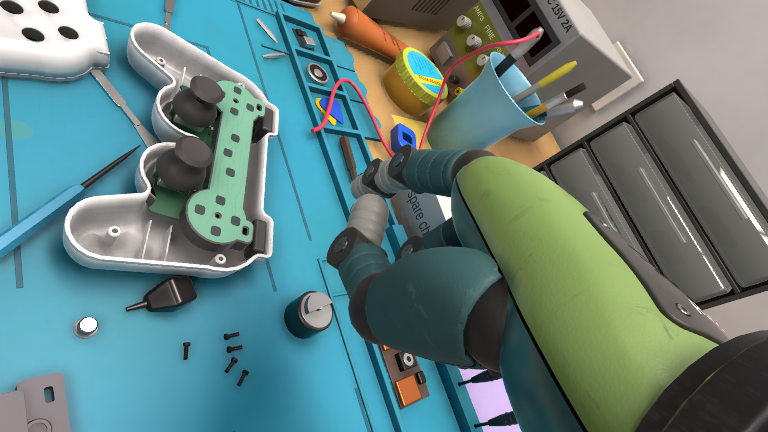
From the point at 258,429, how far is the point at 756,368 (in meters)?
0.211

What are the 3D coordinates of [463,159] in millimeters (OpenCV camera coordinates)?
(26, -18, 143)

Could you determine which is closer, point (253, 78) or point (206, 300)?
point (206, 300)

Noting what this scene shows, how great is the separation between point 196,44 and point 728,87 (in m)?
0.717

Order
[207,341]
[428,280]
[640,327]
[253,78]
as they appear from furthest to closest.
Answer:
[253,78] > [207,341] > [428,280] > [640,327]

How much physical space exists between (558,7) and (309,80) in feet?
0.936

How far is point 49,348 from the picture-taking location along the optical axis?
0.582 feet

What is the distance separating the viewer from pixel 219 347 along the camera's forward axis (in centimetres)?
22.3

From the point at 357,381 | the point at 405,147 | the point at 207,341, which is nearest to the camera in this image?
the point at 405,147

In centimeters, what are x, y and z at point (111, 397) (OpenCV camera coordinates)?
(-11.3, 7.5, 18.3)

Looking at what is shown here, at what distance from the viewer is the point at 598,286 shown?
8.3 centimetres

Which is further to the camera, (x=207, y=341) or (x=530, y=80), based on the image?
(x=530, y=80)

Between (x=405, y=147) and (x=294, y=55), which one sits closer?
(x=405, y=147)

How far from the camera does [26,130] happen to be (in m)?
0.210

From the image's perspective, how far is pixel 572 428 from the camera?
0.071 meters

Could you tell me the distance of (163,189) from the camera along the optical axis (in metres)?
0.226

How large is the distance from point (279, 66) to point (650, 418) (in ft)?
1.171

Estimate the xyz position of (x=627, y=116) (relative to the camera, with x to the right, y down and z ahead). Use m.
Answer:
(0.253, -0.104, 0.459)

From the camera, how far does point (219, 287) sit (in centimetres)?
23.8

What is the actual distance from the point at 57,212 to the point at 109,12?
0.488ft

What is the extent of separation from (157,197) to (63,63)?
0.276 ft

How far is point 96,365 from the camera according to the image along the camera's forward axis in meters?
0.185

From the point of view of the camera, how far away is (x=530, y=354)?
0.082m
